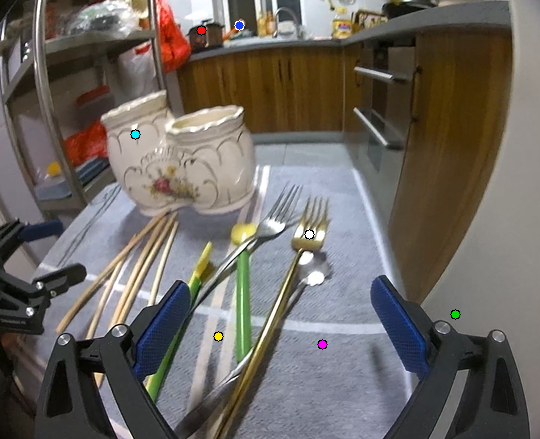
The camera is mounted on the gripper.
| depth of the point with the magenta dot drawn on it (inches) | 5.0 |
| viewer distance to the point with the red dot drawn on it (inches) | 48.2 |
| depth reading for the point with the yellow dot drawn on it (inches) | 5.4 |
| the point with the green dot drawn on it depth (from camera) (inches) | 7.3 |
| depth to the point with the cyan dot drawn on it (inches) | 7.4 |
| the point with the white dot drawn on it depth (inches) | 7.9 |
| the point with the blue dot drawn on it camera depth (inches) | 62.3 |
